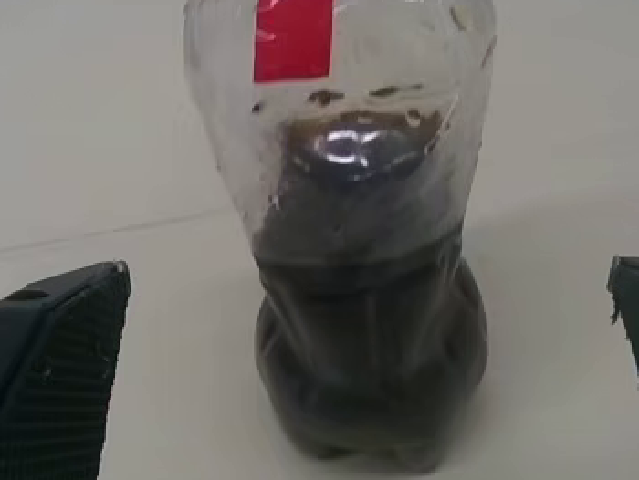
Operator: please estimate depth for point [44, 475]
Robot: Looks like 7.2 cm.
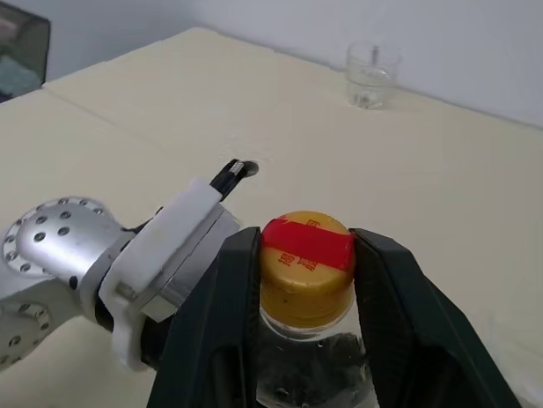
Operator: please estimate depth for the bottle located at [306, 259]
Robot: Looks like 9.0 cm.
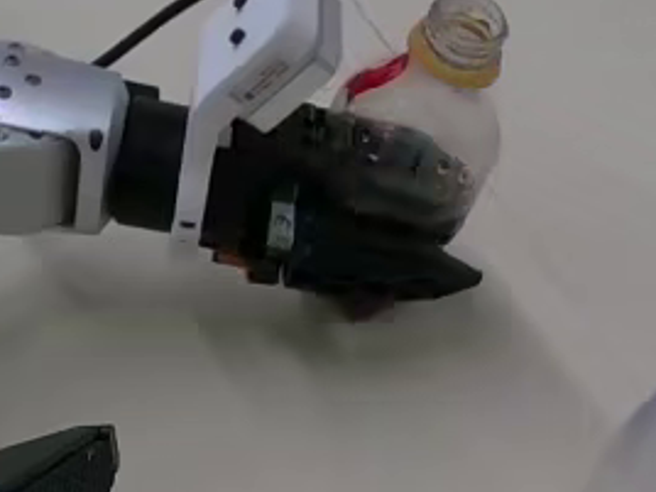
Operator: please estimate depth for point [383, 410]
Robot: Looks like 39.5 cm.
